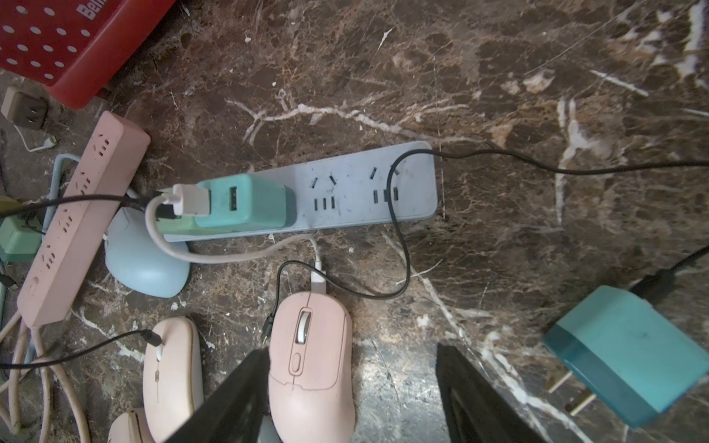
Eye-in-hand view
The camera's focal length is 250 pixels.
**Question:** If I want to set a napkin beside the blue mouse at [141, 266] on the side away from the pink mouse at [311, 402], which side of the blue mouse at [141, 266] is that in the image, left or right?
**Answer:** Left

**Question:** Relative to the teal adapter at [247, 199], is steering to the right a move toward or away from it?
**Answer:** Away from

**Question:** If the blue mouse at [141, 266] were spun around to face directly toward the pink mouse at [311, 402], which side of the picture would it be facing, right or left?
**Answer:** Right

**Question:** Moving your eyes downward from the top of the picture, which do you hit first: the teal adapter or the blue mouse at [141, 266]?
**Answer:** The teal adapter

